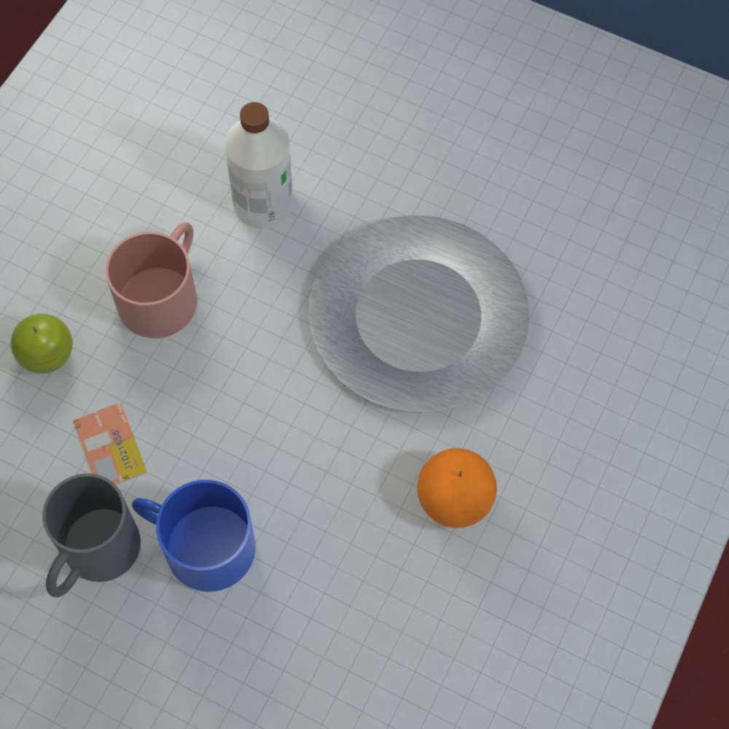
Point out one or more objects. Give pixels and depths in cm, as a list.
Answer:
- plate (418, 313): 144.7 cm

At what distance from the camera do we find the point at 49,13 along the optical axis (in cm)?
252.0

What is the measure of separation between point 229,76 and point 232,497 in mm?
561

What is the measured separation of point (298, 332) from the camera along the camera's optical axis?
144.0cm

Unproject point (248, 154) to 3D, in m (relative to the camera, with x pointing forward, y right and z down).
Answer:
(1.375, -0.122, -0.222)

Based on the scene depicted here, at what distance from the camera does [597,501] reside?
1.364 m

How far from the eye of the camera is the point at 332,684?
4.201ft

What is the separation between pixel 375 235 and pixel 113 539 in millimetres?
469

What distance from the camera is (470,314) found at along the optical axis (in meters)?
1.448

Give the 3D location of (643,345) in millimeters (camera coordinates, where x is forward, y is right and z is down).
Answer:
(1441, 308, -21)

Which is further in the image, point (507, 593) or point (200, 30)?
point (200, 30)

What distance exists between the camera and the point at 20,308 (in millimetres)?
1446

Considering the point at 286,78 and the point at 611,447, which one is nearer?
the point at 611,447

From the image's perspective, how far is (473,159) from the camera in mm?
1538

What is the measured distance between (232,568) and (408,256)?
0.420m

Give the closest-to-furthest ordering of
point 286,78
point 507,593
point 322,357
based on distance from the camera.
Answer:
point 507,593, point 322,357, point 286,78

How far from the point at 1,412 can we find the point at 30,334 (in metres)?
0.095

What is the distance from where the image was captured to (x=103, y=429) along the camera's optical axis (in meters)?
1.387
